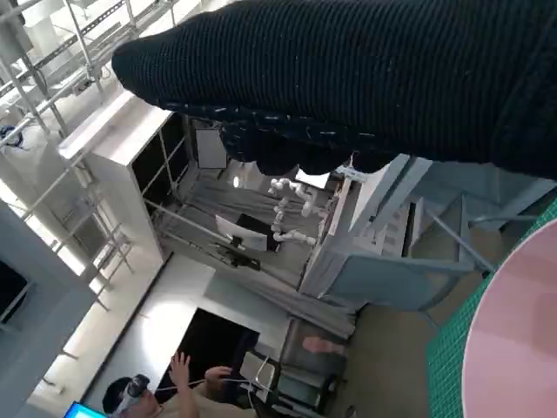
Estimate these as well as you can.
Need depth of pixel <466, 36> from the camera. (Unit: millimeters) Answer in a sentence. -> The z-distance from the camera to pixel <466, 36> is 64 mm.
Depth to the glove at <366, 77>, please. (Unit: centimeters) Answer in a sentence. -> The glove at <366, 77> has a depth from the camera of 7.2 cm.
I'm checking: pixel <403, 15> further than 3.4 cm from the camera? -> Yes.
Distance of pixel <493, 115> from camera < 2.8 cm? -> No.
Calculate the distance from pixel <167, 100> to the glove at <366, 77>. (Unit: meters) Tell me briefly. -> Straight-line distance, pixel <167, 100> to the glove at <366, 77>: 0.050 m.
